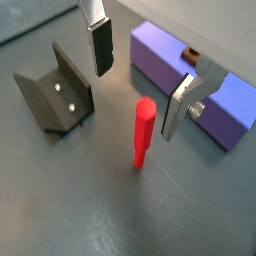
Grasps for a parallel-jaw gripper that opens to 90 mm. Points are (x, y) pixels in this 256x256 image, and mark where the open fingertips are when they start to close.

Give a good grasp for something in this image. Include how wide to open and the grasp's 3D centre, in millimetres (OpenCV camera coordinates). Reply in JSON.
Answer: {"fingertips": [[125, 124], [161, 133]], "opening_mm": 43, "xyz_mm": [21, 1, 184]}

